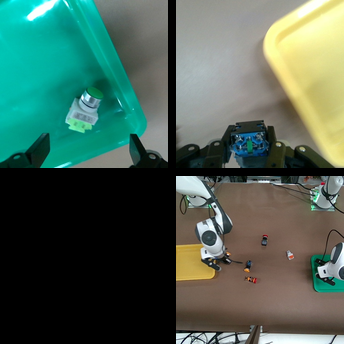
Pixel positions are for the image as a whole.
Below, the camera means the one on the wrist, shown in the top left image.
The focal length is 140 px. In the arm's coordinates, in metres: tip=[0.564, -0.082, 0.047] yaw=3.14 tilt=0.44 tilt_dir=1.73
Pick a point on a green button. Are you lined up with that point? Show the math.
Green button: at (85, 108)
Spot straight below the gripper: (89, 120)
Gap right in the picture ≈ -0.004 m
Gap up in the picture ≈ 0.020 m
Picture right, in the arm's axes = (cos(yaw), sin(yaw)) = (cos(3.14), sin(3.14)) = (-1.000, 0.002)
Picture up, in the arm's axes = (-sin(yaw), cos(yaw)) = (-0.002, -1.000)
Move = gap right × picture right + gap up × picture up = -0.004 × (-1.000, 0.002) + 0.020 × (-0.002, -1.000) = (0.004, -0.020) m
New position = tip + move = (0.564, -0.082) + (0.004, -0.020) = (0.568, -0.102) m
Length of the move = √(0.004² + (-0.020)²) = 0.02040 m
Lined up (within 0.02 m)? 0.02040 ≥ 0.02, so no
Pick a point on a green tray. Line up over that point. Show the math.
Green tray: at (27, 70)
Spot straight below the gripper: (89, 120)
Gap right in the picture ≈ -0.076 m
Gap up in the picture ≈ 0.066 m
Picture right, in the arm's axes = (cos(yaw), sin(yaw)) = (cos(3.14), sin(3.14)) = (-1.000, 0.002)
Picture up, in the arm's axes = (-sin(yaw), cos(yaw)) = (-0.002, -1.000)
Move = gap right × picture right + gap up × picture up = -0.076 × (-1.000, 0.002) + 0.066 × (-0.002, -1.000) = (0.076, -0.066) m
New position = tip + move = (0.564, -0.082) + (0.076, -0.066) = (0.640, -0.148) m
Length of the move = √(0.076² + (-0.066)²) = 0.101 m
Lined up before the move (within 0.02 m)? 0.101 ≥ 0.02, so no
